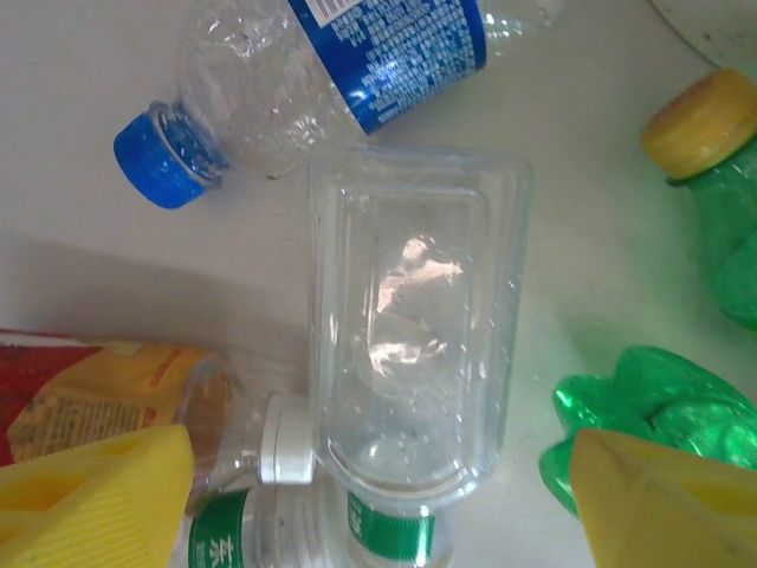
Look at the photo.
Q1. After a vertical cut through the gripper's center, which piece, right or left, should I keep to hold on to the yellow-capped green bottle near x=700, y=139?
1: left
2: right
A1. 2: right

Q2. If the photo were rotated 180 degrees, which side would the yellow-capped green bottle near x=700, y=139 end up on, right or left?
1: left
2: right
A2. 1: left

